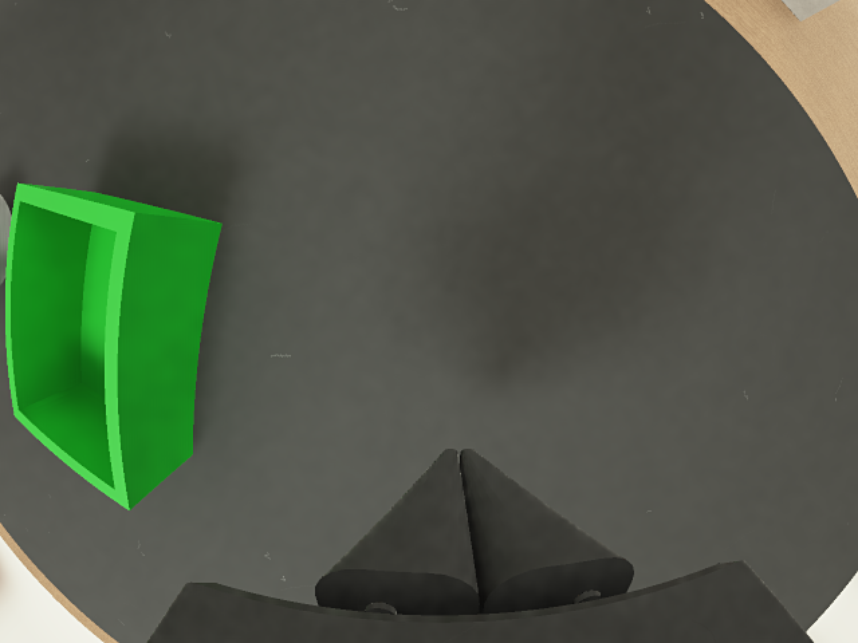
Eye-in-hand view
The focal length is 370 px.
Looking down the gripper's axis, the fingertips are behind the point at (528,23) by 4.4 cm.
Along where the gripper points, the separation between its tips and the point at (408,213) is 4.3 cm.
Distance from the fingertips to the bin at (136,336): 12.5 cm.
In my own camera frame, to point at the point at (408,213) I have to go up.
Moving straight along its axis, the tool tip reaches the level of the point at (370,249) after 4.3 cm.
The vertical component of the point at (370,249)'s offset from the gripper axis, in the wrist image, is 7.2 cm up.
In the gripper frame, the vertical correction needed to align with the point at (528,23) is 18.1 cm up.
